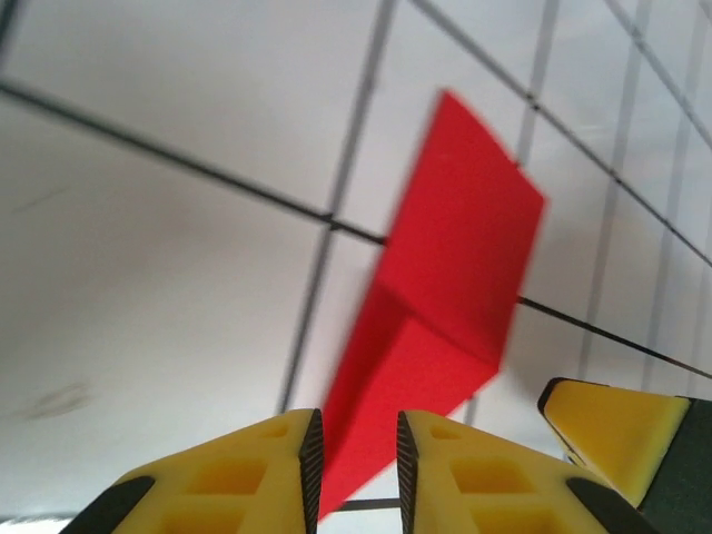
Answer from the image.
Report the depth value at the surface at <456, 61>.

19.3 cm

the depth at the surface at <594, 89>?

26.6 cm

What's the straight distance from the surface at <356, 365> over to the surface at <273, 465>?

9.8 cm

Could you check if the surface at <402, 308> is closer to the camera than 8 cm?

no

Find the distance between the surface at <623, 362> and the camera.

30.3 cm

